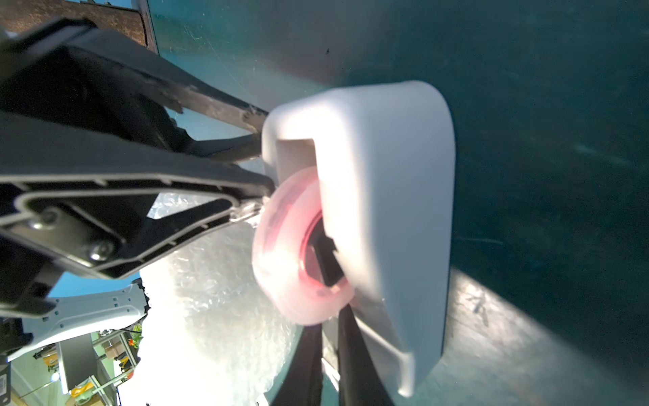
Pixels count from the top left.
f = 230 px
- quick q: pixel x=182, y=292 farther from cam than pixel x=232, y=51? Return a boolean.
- false
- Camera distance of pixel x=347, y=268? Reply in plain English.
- 7.2 cm or so.
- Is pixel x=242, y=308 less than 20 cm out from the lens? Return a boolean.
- true
